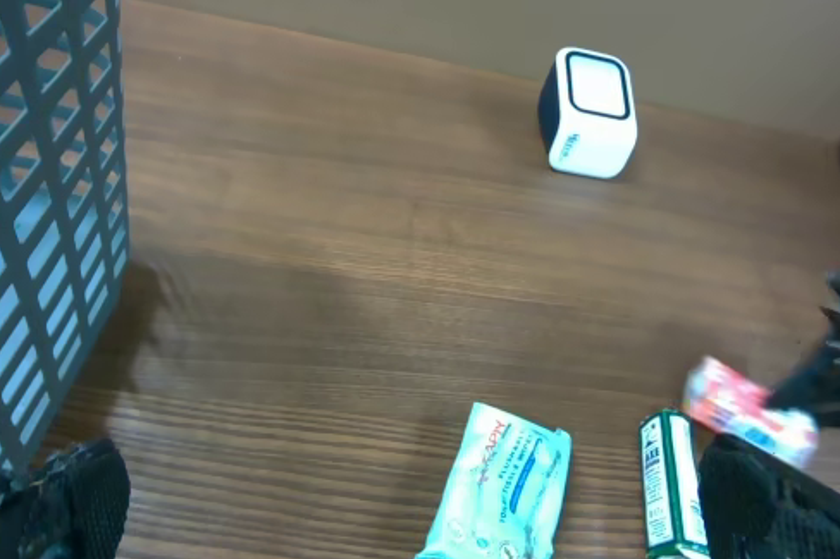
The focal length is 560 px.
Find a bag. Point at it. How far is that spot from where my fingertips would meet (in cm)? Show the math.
Where the fingertips would meet: at (412, 467), depth ≈ 9.5 cm
Bag: at (489, 540), depth ≈ 30.7 cm
Forward = object depth - fingertip depth = 30.7 - 9.5 = 21.2 cm
Right of the fingertips ≈ 4.1 cm
Down from the fingertips ≈ 11.6 cm
Distance = √(forward² + right² + down²) = √(21.2² + 4.1² + 11.6²) = 24.5 cm
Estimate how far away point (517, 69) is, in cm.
72.8
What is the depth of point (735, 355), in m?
0.487
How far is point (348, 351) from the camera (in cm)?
40.4
